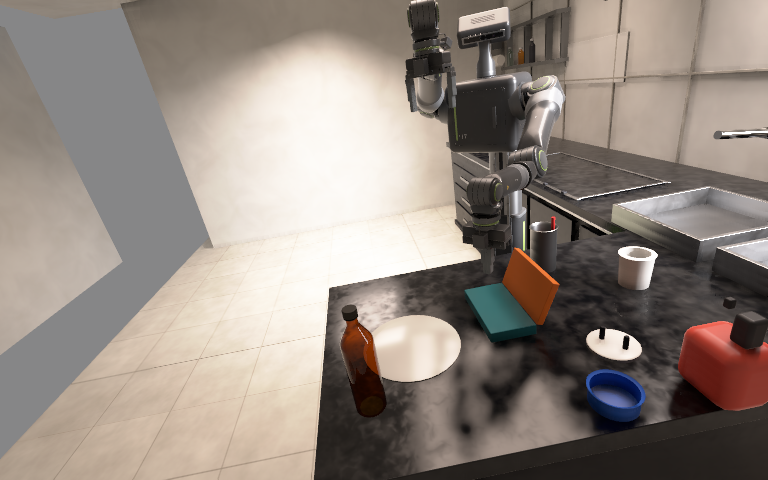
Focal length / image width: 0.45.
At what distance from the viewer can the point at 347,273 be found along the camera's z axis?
11.076 ft

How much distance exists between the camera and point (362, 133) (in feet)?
13.885

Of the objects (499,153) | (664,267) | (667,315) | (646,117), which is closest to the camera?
(667,315)

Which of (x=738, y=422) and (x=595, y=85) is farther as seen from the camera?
(x=595, y=85)

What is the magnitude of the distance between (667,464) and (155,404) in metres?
2.524

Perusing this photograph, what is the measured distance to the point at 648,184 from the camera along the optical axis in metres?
1.712

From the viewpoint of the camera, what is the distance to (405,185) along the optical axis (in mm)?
4525

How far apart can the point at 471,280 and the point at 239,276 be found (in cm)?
307.7

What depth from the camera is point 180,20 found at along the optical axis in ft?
11.924

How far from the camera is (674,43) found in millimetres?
1999

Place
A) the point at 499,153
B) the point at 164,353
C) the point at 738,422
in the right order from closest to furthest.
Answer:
1. the point at 738,422
2. the point at 499,153
3. the point at 164,353

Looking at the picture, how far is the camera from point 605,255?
1216mm

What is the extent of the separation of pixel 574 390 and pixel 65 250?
194.13 inches

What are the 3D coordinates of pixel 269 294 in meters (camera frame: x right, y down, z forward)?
(-1.038, 0.494, 3.243)

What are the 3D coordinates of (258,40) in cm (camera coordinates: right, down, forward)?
(-132.2, -210.2, 376.9)

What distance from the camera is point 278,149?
4206 mm

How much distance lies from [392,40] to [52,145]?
12.823 ft

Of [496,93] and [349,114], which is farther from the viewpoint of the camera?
[349,114]

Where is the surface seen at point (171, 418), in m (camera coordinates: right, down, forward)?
(-1.230, 1.033, 2.071)

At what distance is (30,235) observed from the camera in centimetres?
348.8

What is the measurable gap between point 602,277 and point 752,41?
1.518 m

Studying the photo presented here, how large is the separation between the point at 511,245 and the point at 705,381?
1074 mm

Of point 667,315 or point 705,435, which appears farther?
point 667,315
